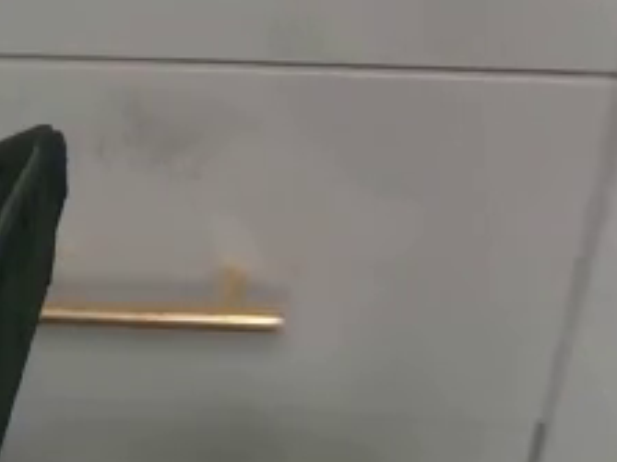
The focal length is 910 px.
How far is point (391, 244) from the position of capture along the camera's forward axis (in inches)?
15.53

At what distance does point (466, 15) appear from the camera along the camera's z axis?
1.008 feet

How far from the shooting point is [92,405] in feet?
1.647

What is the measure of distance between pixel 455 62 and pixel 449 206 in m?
0.074

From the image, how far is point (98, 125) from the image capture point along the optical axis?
1.149 ft

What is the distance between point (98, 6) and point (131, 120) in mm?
51

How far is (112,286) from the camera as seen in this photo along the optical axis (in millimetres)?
421

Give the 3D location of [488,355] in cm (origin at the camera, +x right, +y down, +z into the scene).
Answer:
(9.0, 6.2, 45.4)

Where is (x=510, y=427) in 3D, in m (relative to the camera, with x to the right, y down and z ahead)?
(0.112, 0.109, 0.504)

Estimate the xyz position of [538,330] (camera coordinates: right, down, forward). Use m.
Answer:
(0.112, 0.048, 0.437)

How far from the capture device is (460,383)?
47.2 cm

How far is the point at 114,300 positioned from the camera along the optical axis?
16.85 inches

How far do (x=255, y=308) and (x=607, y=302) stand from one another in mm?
165

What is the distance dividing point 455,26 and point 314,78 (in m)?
0.055

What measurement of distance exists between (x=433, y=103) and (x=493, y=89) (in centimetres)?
2.3

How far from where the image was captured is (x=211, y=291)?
1.381 ft

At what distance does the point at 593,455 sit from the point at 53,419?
12.11 inches

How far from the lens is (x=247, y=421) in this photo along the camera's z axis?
0.509 metres
